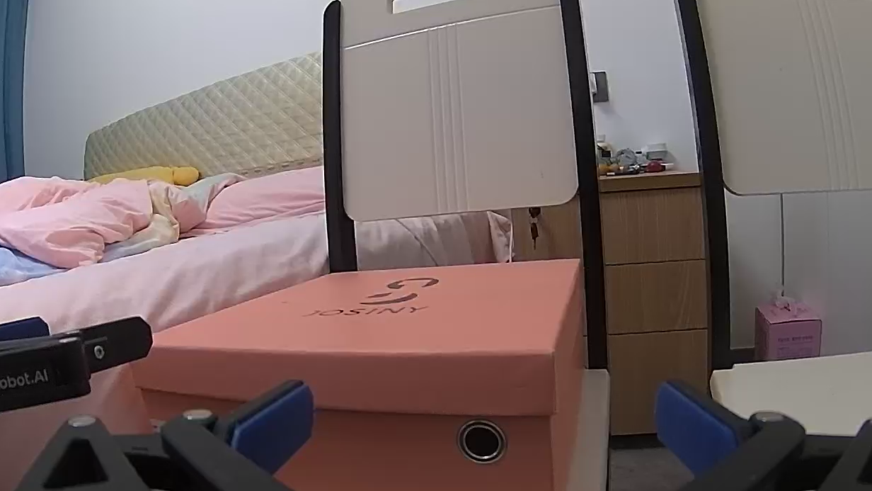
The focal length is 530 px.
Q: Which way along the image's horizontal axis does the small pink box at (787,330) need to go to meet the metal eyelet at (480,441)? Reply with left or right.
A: left
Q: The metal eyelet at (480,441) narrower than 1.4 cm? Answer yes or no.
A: No.
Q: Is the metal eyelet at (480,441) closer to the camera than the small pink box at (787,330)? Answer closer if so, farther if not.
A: closer
